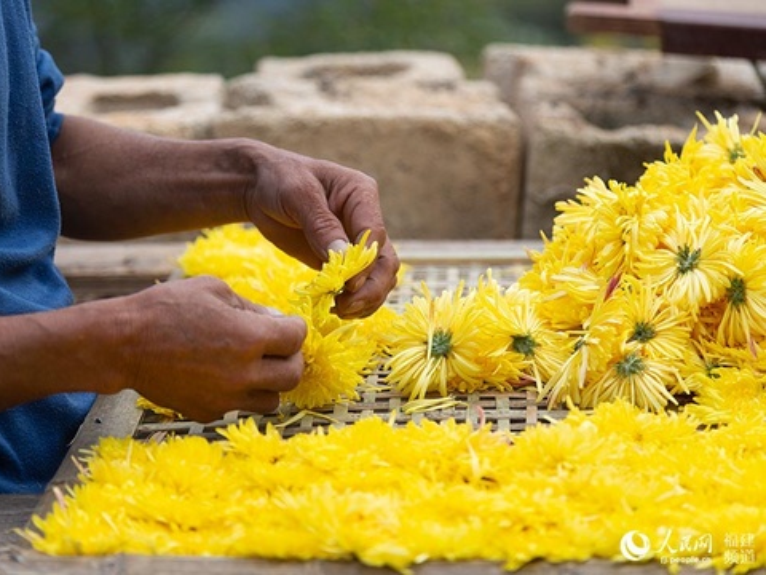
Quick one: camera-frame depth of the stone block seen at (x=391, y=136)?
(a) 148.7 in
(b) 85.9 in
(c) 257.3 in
(b)

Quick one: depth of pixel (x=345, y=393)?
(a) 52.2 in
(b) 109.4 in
(a)

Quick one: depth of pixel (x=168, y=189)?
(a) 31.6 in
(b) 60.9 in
(b)

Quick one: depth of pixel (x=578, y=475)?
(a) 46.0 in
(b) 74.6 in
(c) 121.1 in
(a)

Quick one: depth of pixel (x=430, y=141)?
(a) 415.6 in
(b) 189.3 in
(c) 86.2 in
(c)

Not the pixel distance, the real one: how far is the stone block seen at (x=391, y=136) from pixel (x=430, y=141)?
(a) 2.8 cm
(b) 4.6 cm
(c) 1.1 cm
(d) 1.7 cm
(b)

